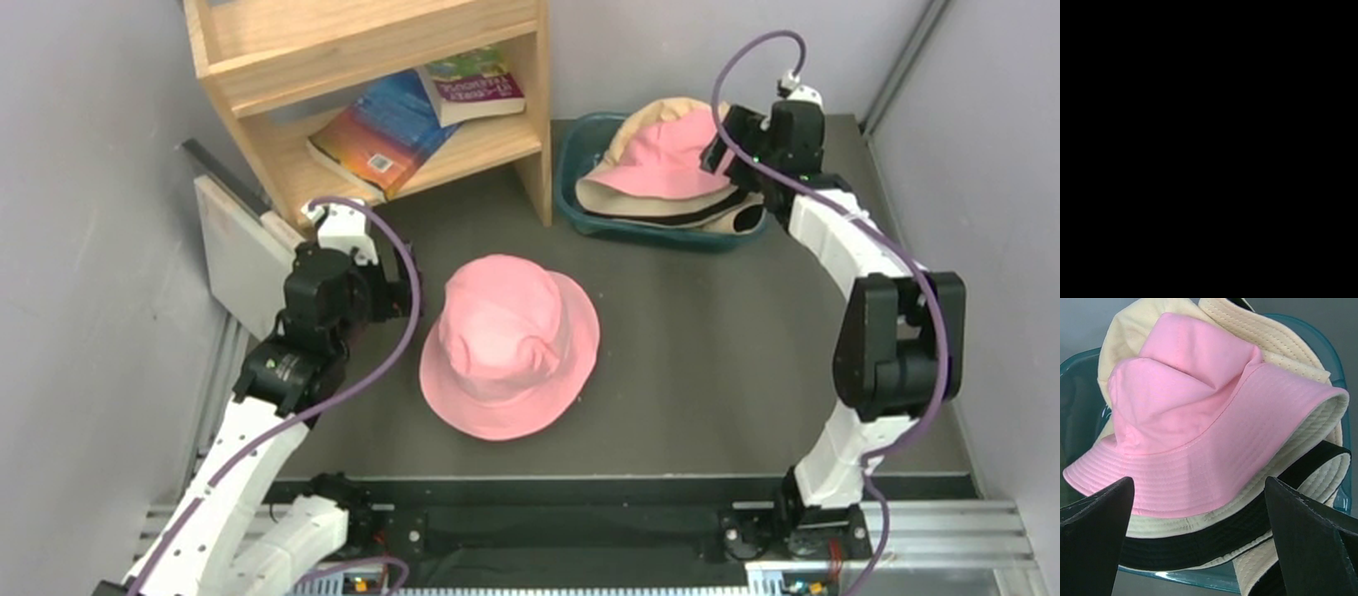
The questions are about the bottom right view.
Operator: Not the pixel distance, the real one: how far is the surface at <1236, 511> from the floppy pink hat @ <1187, 416>? In millimetres, please. Just the number.
Robot: 86
Operator: Need depth of the floppy pink hat @ <1187, 416> from the camera. In millimetres, please. Just the number.
Robot: 202
Operator: What's the 3D distance the surface at <1239, 344> to the surface at <1206, 420>? In millimetres, please. Just the number.
Robot: 62
